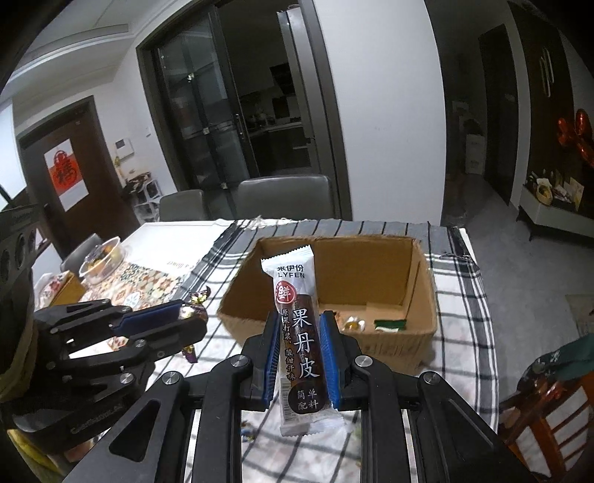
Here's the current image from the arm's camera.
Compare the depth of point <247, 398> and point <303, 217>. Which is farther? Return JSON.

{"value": "point <303, 217>"}

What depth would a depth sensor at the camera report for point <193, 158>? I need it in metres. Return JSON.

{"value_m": 1.73}

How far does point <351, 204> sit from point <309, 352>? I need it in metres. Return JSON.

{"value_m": 1.41}

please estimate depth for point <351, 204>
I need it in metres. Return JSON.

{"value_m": 1.43}

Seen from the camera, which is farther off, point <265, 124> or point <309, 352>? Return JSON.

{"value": "point <265, 124>"}

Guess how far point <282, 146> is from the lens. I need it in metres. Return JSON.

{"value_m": 3.25}

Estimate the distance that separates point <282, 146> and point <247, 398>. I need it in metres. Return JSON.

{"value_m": 3.64}

